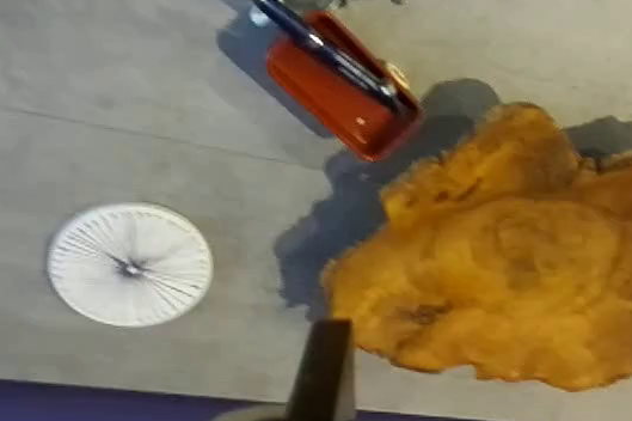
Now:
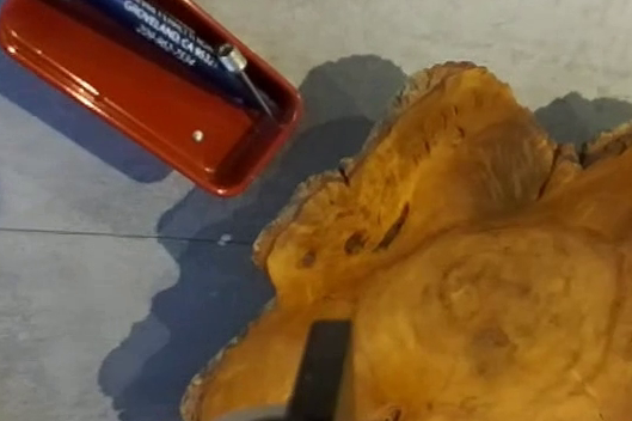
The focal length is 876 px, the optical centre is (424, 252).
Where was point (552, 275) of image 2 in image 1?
[574, 232]
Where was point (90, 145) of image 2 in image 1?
[297, 114]
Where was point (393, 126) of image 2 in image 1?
[476, 135]
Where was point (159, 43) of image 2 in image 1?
[350, 76]
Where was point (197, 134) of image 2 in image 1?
[360, 120]
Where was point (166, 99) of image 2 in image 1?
[346, 100]
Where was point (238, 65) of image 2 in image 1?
[391, 91]
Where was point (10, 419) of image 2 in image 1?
[221, 260]
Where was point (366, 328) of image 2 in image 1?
[439, 246]
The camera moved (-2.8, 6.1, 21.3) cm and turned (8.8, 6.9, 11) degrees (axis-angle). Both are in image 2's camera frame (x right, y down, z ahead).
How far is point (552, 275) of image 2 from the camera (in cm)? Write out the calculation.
Same point in image 1: (574, 232)
Lens distortion: small
With the camera's turn undone = (574, 232) rotated by (-8.8, -6.9, -11) degrees = (474, 348)
Parallax in x = 474 − 552 = -78 px
Pixels from centre = 474 − 424 = 50 px
Depth = (focal length × move right − pixels from centre × move ahead) / parallax = (876 × (-2.8) − 50 × 21.3) / (-78) = (-2452.8 − 1065) / (-78) = -3517.8 / (-78) = 45.1 cm
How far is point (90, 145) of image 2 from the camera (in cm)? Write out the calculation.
Same point in image 1: (297, 114)
Lens distortion: small
With the camera's turn undone = (297, 114) rotated by (-8.8, -6.9, -11) degrees = (177, 285)
Parallax in y = 285 − 145 = 140 px
Pixels from centre = 285 − 252 = 33 px
Depth = (focal length × move down − pixels from centre × move ahead) / parallax = (876 × 6.1 − 33 × 21.3) / 140 = (5343.6 − 702.9) / 140 = 4640.7 / 140 = 33.1 cm
